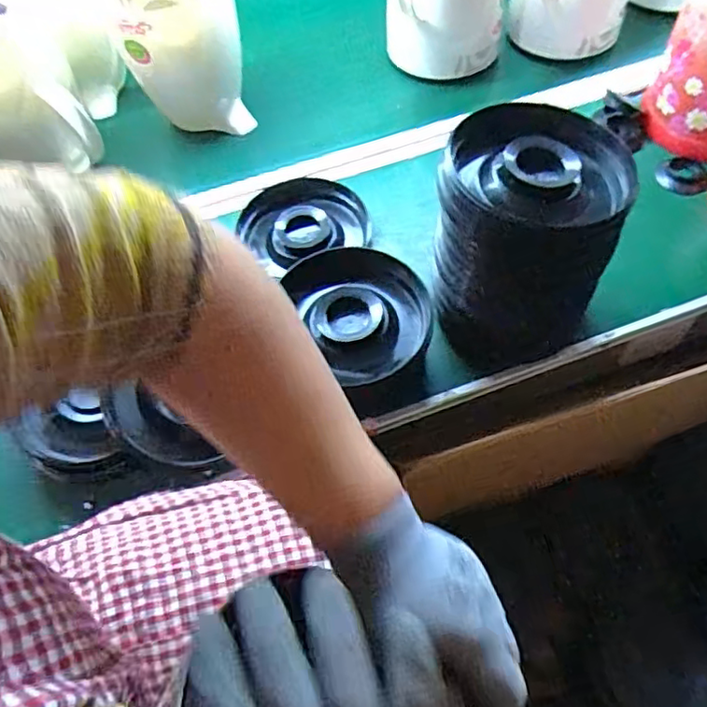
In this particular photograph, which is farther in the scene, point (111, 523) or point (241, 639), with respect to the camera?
point (111, 523)

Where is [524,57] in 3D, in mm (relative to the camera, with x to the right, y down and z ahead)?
(251, -434, 873)

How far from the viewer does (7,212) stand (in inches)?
10.09

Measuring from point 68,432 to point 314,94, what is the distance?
0.743 m

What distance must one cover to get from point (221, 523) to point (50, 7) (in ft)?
2.119

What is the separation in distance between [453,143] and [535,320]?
0.201 m

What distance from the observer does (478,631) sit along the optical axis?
32.9cm

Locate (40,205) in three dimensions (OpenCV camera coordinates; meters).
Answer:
(-0.134, -0.064, 0.264)

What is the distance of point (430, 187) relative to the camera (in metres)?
0.745

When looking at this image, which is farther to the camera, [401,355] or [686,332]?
[686,332]

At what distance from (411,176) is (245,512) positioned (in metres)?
0.487

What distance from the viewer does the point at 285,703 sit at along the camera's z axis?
26.2cm

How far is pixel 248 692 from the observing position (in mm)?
268

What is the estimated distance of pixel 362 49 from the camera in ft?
3.423

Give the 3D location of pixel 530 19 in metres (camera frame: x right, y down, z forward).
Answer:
(0.250, -0.471, 0.837)

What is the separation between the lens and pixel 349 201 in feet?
2.388

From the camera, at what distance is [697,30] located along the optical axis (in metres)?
0.659

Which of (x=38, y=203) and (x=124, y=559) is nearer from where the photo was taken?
(x=38, y=203)

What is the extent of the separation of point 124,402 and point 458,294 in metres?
0.322

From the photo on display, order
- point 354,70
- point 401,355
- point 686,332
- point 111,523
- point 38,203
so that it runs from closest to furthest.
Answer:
1. point 38,203
2. point 111,523
3. point 401,355
4. point 686,332
5. point 354,70

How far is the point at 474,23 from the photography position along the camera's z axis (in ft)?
2.823

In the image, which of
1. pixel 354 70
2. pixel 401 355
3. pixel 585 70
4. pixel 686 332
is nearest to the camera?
pixel 401 355

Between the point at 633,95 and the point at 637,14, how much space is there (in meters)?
0.151
